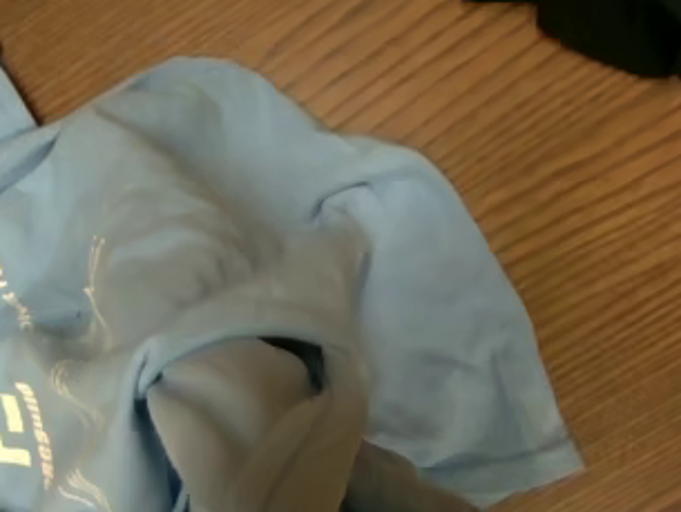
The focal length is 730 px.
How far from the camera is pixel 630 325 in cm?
35.1

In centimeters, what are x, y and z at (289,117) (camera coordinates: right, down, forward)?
(-2.6, -6.6, 35.3)

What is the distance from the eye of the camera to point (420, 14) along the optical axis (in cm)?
35.6

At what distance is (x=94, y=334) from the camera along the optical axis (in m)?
0.346

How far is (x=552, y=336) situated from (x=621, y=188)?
0.075 meters

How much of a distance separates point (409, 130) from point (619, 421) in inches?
6.65

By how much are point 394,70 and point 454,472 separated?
0.193m

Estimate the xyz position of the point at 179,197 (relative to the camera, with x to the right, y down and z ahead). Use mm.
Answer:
(-76, -27, 338)

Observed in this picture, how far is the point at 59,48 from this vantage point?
359 mm

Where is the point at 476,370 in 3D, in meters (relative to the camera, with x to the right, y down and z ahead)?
(0.063, 0.054, 0.347)

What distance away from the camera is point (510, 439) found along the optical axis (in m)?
0.345

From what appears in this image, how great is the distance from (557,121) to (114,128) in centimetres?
20.9

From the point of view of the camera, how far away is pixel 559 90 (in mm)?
354

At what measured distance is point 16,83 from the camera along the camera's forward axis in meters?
0.359

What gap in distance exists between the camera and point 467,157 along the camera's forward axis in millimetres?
354

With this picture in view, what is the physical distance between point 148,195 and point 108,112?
49 mm

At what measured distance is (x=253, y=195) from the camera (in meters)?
0.350

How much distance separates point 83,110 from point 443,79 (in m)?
0.175
